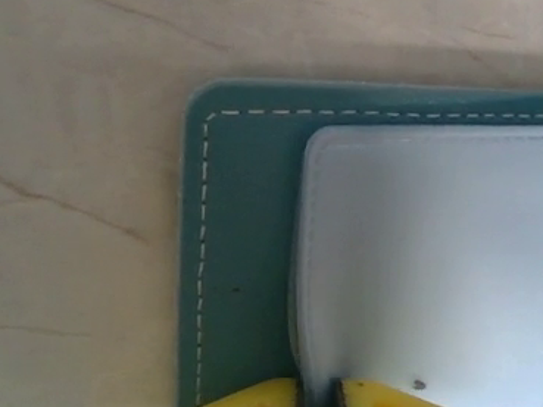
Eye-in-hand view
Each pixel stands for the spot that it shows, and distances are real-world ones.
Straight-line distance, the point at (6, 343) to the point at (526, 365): 8.4 cm.
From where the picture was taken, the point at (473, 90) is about 8.0 cm away.
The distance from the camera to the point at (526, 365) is 10.1 cm.
